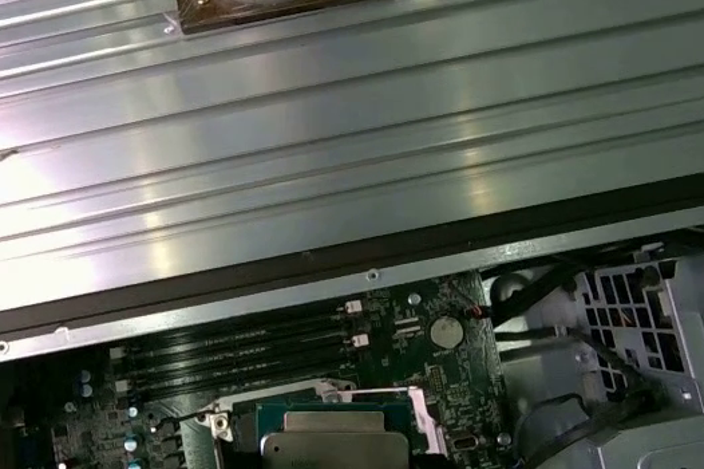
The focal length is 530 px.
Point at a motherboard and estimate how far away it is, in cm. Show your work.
Location: (119, 425)
Endpoints: (9, 428), (503, 389)
Size in pixels = √((503 - 9)² + (428 - 389)²) = 496 px
Actual size ≈ 30.4 cm
Distance from the camera = focal length × actual size / size in pixels = 530 × 30.4 / 496 = 32.5 cm
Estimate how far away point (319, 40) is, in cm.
38.7
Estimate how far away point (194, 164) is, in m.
0.382
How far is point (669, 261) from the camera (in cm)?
25.7
